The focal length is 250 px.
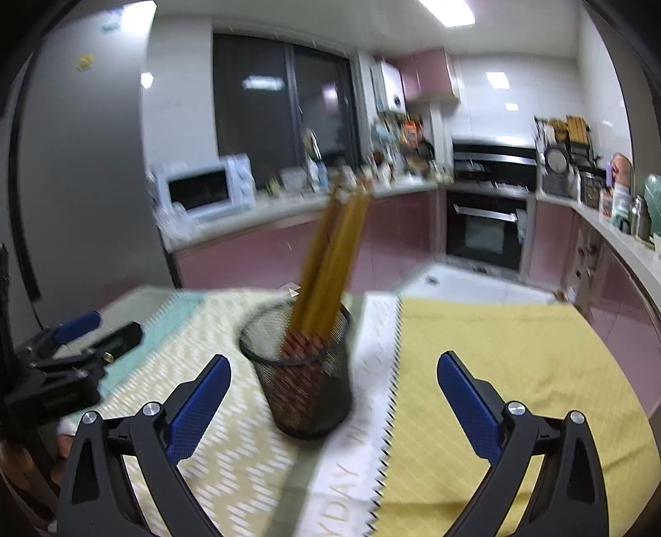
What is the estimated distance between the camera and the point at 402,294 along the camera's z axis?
186.4cm

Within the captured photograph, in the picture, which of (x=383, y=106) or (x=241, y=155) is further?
(x=383, y=106)

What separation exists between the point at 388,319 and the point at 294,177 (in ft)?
4.841

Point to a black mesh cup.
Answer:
(304, 384)

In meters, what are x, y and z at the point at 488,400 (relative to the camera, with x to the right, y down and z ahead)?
(0.055, 0.041, 0.071)

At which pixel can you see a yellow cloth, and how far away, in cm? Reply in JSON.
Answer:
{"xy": [517, 372], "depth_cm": 21.4}

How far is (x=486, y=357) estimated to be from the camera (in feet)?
0.809

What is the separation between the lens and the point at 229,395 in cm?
24.4

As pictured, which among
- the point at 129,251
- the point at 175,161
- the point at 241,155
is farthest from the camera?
the point at 241,155

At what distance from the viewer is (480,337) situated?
27.9 centimetres

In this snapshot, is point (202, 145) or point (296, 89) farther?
point (296, 89)

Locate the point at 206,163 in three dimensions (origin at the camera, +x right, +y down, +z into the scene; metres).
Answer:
(-0.534, -0.525, 0.898)

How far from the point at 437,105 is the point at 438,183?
1.000 meters

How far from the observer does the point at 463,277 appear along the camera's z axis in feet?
6.629

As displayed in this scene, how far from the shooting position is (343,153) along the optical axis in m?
2.129

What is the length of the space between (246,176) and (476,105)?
2.390 m

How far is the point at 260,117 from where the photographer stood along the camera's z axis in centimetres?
140.9

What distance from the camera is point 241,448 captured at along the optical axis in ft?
0.600

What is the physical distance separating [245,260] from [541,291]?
7.207ft
